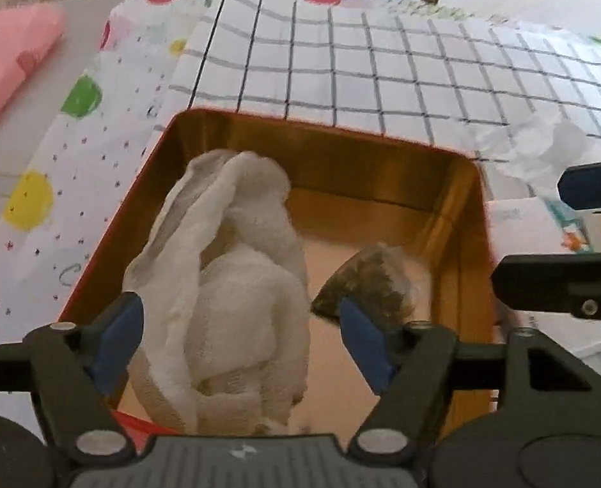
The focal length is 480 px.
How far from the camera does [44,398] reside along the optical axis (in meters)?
0.068

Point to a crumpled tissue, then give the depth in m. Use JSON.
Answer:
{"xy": [542, 145], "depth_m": 0.354}

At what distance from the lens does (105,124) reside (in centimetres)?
34.7

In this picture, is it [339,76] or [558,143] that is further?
[339,76]

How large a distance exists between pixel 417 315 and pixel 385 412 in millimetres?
202

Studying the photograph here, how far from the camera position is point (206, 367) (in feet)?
0.639

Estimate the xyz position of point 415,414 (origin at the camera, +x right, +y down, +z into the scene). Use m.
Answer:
(0.018, 0.026, 0.069)

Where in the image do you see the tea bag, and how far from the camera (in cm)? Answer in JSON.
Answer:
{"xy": [369, 280], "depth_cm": 25.4}

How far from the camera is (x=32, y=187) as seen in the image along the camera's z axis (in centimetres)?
29.9

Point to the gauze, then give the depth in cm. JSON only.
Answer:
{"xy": [229, 273], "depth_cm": 21.5}

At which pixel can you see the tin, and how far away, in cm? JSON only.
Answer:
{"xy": [465, 171], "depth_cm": 26.2}

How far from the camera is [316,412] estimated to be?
232 millimetres

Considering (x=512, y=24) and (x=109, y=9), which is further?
(x=512, y=24)

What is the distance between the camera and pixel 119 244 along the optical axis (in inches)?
8.62

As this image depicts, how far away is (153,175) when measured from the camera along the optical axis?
0.802 ft

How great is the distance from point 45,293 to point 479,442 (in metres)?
0.260

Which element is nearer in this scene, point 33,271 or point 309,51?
point 33,271

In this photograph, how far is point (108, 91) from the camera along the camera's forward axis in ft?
1.226

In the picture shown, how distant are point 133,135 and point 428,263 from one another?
23.4 centimetres

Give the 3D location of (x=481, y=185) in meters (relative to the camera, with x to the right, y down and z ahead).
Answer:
(0.098, -0.029, 0.246)

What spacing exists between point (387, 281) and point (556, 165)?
0.202 m
